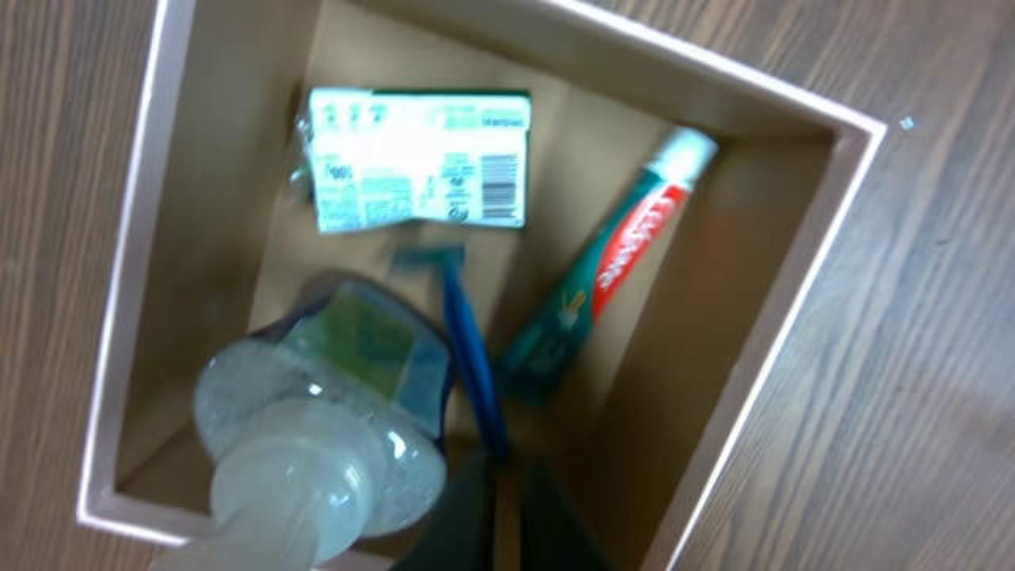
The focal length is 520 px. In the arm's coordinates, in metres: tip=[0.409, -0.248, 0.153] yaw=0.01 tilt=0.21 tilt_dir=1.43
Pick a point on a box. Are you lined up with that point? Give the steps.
Box: at (224, 246)
Where the gripper would land: (497, 277)
Gap right in the image: about -0.104 m
Gap up in the image: about 0.022 m
Image right, in the arm's axes = (cos(yaw), sin(yaw)) = (cos(0.01), sin(0.01)) = (1.000, 0.010)
Image up, in the arm's axes = (-sin(yaw), cos(yaw)) = (-0.010, 1.000)
Move = gap right * image right + gap up * image up = -0.104 * (1.000, 0.010) + 0.022 * (-0.010, 1.000) = (-0.104, 0.021) m
New position = tip + move = (0.409, -0.248) + (-0.104, 0.021) = (0.305, -0.227) m
Distance to move = sqrt((-0.104)^2 + 0.021^2) = 0.106 m
Lined up (within 0.02 m)? 0.106 >= 0.02, so no
